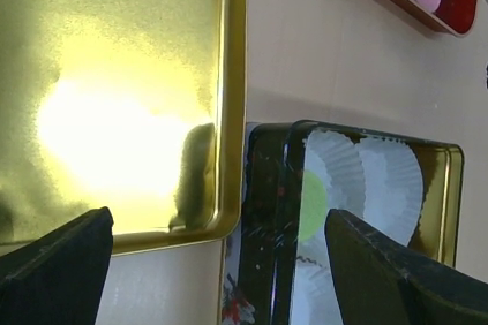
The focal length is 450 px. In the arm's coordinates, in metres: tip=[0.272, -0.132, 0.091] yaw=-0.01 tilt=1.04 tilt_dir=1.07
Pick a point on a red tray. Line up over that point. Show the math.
Red tray: at (455, 15)
Going straight down, the gripper lands at: (116, 200)
Offset right in the picture ≈ 0.309 m
Offset up in the picture ≈ 0.142 m
Picture right, in the arm's axes = (cos(yaw), sin(yaw)) = (cos(-0.01), sin(-0.01)) = (1.000, -0.010)
Picture up, in the arm's axes = (-sin(yaw), cos(yaw)) = (0.010, 1.000)
Move = offset right × picture right + offset up × picture up = 0.309 × (1.000, -0.010) + 0.142 × (0.010, 1.000) = (0.310, 0.139) m
Goal = tip + move = (0.272, -0.132) + (0.310, 0.139) = (0.582, 0.007) m
Distance to move = √(0.310² + 0.139²) = 0.340 m
Already lined up (within 0.02 m)? 0.340 ≥ 0.02, so no
